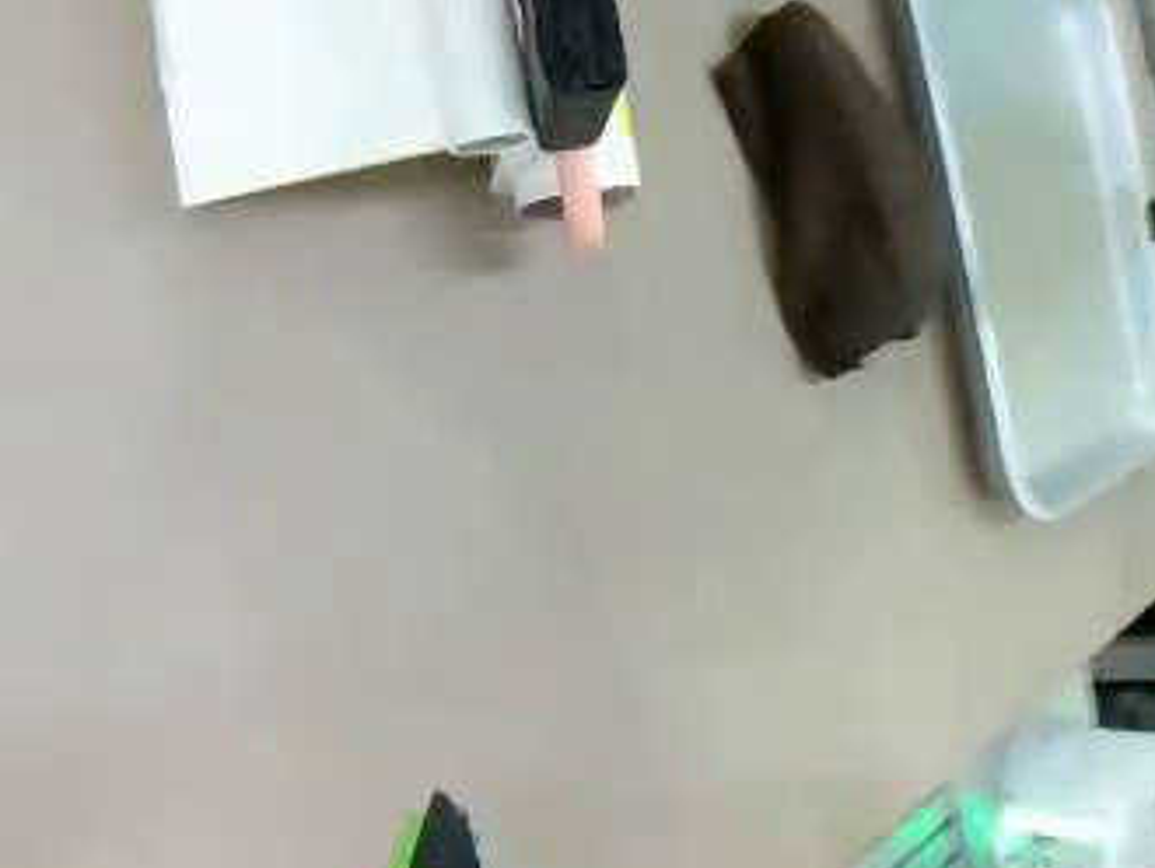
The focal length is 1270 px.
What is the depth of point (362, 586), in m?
0.398
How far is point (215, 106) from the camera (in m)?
0.357
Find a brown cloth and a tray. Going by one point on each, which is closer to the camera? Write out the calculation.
Brown cloth: pixel (845, 176), depth ≈ 57.8 cm
Tray: pixel (1016, 57), depth ≈ 81.7 cm
Compare the depths: 57.8 < 81.7
Closer to the camera: brown cloth
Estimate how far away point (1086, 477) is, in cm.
77.3
